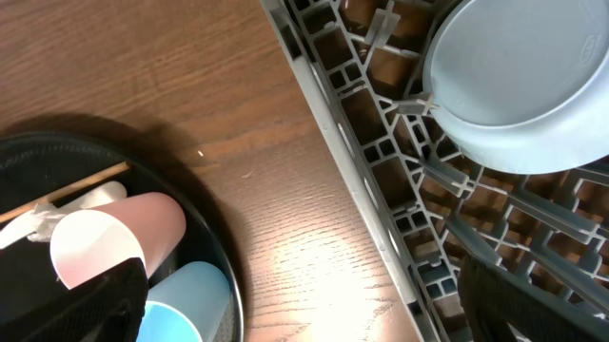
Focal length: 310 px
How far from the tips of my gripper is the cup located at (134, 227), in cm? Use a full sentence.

The cup located at (134, 227) lies roughly 17.4 cm from the fingertips.

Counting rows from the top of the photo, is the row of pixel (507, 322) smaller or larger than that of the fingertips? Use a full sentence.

The row number is larger for pixel (507, 322).

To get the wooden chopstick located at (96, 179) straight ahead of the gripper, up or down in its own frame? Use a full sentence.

In the gripper's own frame, pointing straight at the wooden chopstick located at (96, 179) requires the gripper to move down.

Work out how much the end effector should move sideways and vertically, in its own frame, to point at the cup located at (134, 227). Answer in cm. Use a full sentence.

Aligning the claw with the cup located at (134, 227) in the gripper's frame takes 12.1 cm left and 5.9 cm down.

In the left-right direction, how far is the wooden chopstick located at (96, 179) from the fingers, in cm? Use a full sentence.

Centering the tool tip on the wooden chopstick located at (96, 179) calls for a sideways translation of 20.0 cm left.

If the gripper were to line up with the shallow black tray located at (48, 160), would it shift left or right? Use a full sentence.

For alignment with the shallow black tray located at (48, 160), the direction of travel is left.

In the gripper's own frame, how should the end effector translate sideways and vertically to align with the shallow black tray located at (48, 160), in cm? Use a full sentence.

The in-plane displacement from the gripper axis to the shallow black tray located at (48, 160) amounts to 25.6 cm left and 4.8 cm down.

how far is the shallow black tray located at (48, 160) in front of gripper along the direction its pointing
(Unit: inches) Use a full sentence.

The shallow black tray located at (48, 160) lies ahead of the gripper tips, along the gripper axis, by 8.2 in.

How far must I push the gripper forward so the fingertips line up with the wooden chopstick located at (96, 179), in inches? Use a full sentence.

Counting only the direction the gripper points, the wooden chopstick located at (96, 179) is ahead of the jaw tips by 7.6 in.

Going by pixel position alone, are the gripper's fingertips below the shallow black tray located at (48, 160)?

Yes.

